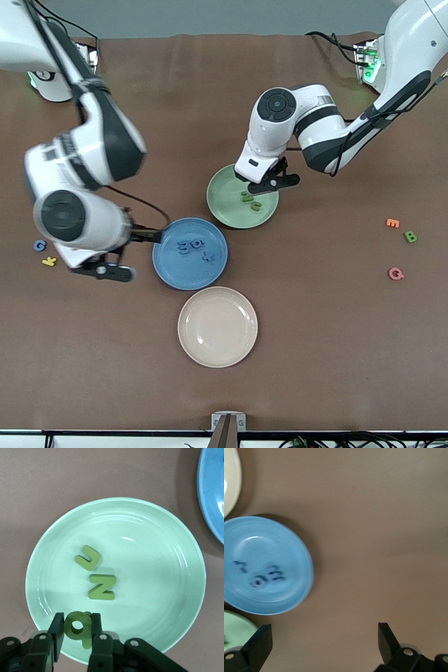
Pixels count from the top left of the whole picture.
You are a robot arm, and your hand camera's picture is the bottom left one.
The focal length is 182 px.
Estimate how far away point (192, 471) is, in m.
0.20
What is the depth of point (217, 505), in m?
0.20
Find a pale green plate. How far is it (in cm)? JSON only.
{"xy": [162, 588], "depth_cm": 22.2}
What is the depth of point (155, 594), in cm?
22.4
